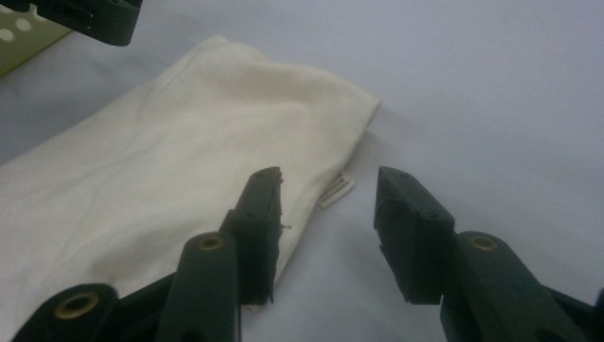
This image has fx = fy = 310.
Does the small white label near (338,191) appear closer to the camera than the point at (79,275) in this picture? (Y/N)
N
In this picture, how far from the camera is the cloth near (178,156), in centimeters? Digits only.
14.7
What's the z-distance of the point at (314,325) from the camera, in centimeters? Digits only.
11.7
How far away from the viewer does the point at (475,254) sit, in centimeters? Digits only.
6.4
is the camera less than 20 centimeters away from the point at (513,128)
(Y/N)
Y
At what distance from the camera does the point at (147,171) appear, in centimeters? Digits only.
14.4
